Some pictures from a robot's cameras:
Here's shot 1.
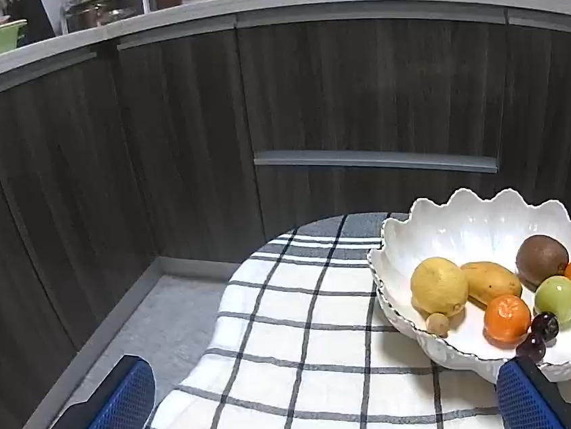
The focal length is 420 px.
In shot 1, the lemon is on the right.
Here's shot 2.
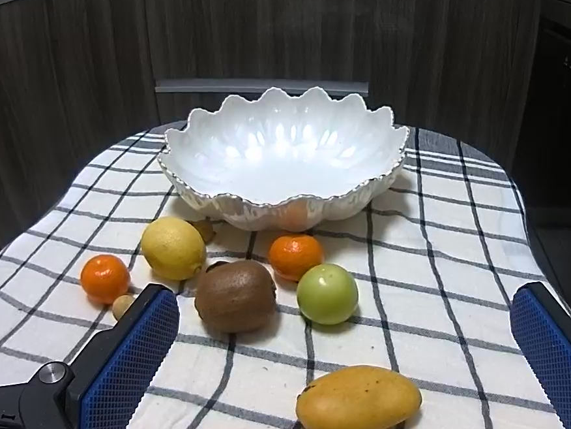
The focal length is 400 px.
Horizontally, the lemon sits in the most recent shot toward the left.
